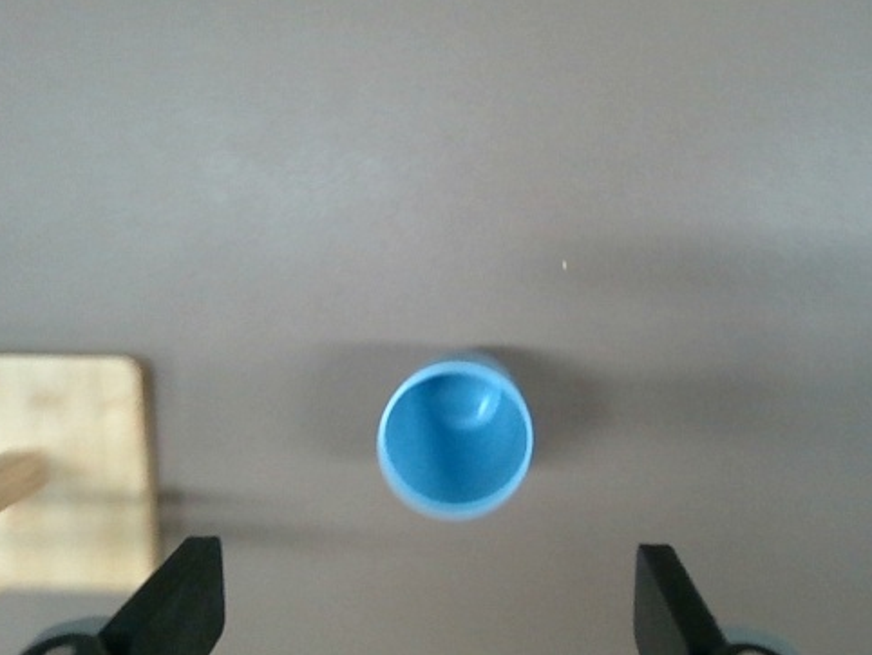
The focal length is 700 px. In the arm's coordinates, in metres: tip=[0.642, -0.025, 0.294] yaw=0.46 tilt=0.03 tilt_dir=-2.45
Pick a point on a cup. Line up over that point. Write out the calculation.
Cup: pixel (454, 438)
Spot straight below the gripper: (470, 372)
Error right in the image ≈ -0.010 m
Error up in the image ≈ -0.041 m
Image right, in the arm's axes = (cos(yaw), sin(yaw)) = (cos(0.46), sin(0.46)) = (0.896, 0.444)
Image up, in the arm's axes = (-sin(yaw), cos(yaw)) = (-0.444, 0.896)
Move = error right × image right + error up × image up = -0.010 × (0.896, 0.444) + (-0.041) × (-0.444, 0.896) = (0.009, -0.041) m
Target = tip + move = (0.642, -0.025) + (0.009, -0.041) = (0.651, -0.066) m
Length of the move = √(0.009² + (-0.041)²) = 0.042 m
Already lined up (within 0.02 m)? 0.042 ≥ 0.02, so no
